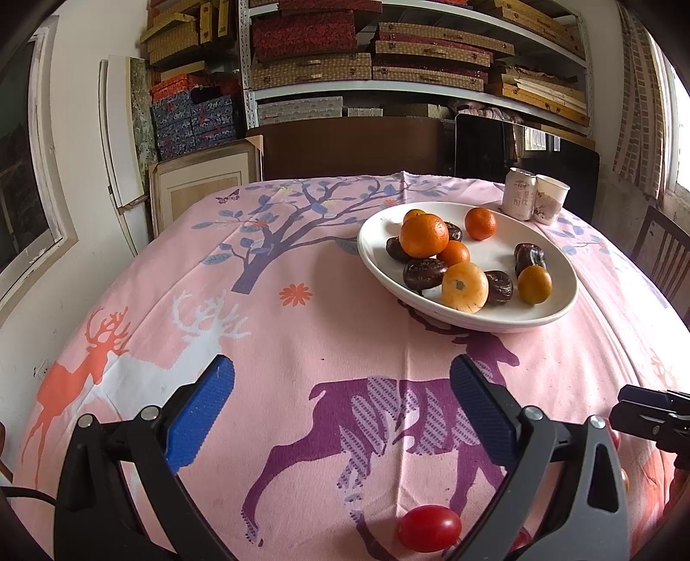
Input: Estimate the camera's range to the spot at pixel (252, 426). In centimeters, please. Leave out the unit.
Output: 14.9
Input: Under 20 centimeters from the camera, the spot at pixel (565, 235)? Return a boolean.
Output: false
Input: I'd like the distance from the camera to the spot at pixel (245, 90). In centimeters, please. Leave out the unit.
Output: 91.1
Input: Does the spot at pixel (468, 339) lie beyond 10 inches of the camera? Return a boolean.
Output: false
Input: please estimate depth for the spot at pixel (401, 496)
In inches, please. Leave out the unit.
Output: 4.3
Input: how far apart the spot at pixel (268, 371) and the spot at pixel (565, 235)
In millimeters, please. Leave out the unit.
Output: 503
